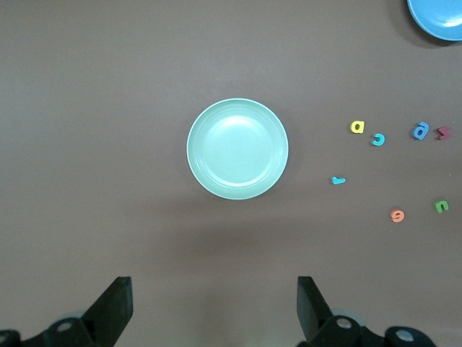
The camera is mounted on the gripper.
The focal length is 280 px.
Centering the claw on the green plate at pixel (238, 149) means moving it 2.0 cm right and 8.2 cm up.
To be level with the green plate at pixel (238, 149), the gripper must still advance 40.7 cm.
